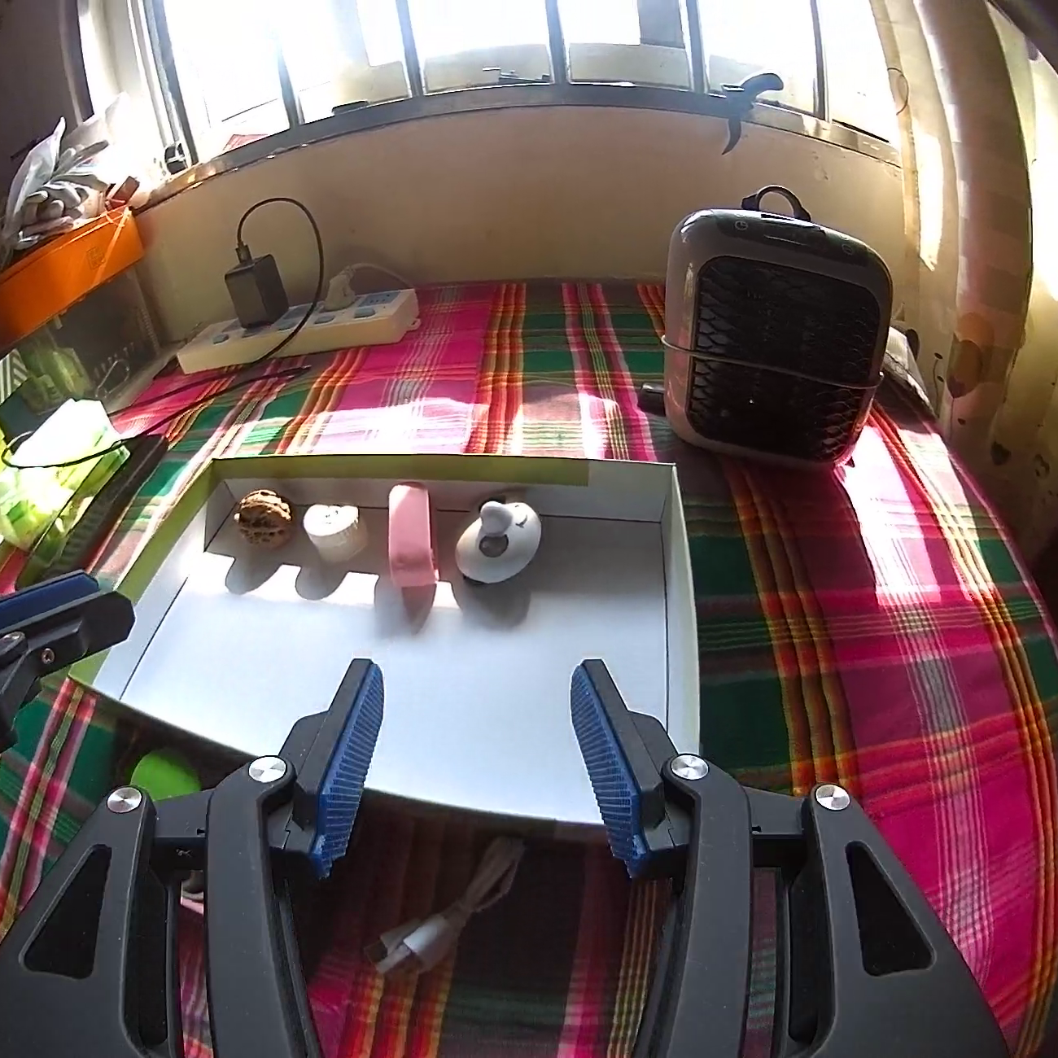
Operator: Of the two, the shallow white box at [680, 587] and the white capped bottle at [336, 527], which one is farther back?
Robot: The white capped bottle
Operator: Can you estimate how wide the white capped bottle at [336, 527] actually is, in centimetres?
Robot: Around 2.8 centimetres
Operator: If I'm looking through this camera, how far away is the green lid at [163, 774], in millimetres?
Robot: Around 138 millimetres
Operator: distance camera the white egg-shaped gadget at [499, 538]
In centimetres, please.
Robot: Around 20.3 centimetres
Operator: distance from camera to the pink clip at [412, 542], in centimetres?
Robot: Around 20.6 centimetres
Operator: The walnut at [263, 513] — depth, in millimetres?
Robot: Around 230 millimetres
